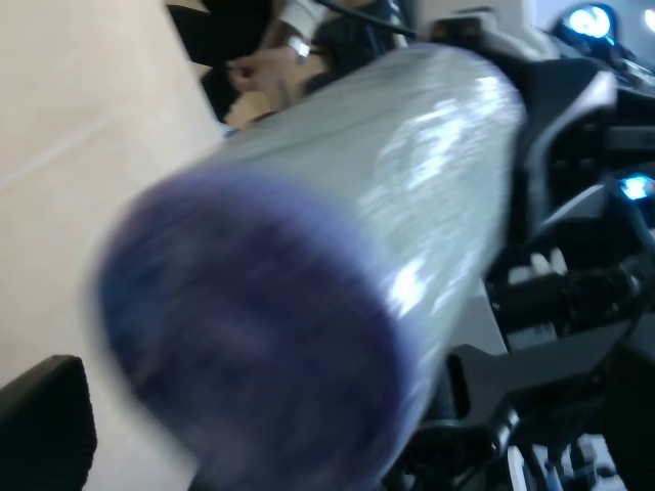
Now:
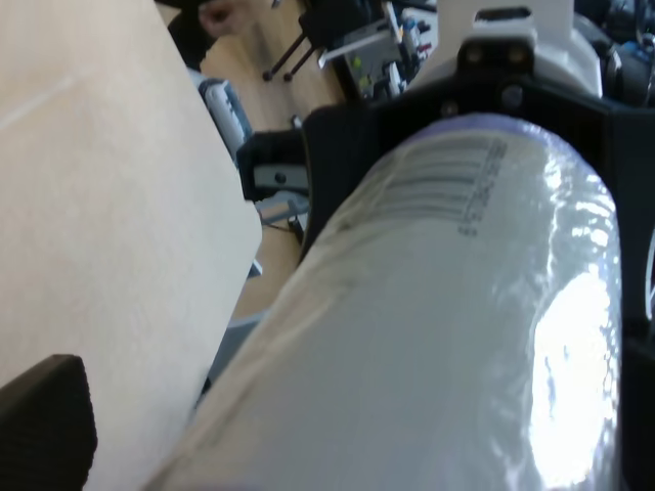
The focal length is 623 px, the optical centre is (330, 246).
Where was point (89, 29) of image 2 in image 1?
[126, 73]
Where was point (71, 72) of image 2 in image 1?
[109, 111]
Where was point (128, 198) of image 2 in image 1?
hidden
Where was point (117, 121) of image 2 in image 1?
[149, 156]
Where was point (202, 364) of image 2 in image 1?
hidden
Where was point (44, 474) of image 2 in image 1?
on the gripper
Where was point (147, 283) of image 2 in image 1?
hidden
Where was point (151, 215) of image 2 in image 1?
hidden
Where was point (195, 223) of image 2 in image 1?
hidden
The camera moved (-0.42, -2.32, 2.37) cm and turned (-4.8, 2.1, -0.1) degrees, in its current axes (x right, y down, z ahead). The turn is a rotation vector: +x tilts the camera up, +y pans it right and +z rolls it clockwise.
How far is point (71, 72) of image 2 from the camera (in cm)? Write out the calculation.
In image 1: (109, 111)
Lens distortion: small
With the camera's turn undone = (109, 111) rotated by (4.8, -2.1, 0.1) degrees = (78, 52)
Parallax in y = 52 − 72 = -20 px
Pixels from centre = 52 − 246 = -194 px
Depth = (focal length × move down − pixels from centre × move ahead) / parallax = (623 × (-2.32) − (-194) × 2.37) / (-20) = (-1445.36 − (-459.78)) / (-20) = -985.58 / (-20) = 49.3 cm
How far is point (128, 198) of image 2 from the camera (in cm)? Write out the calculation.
In image 1: hidden, so can't triangulate
Estimated depth ≈ 51.7 cm
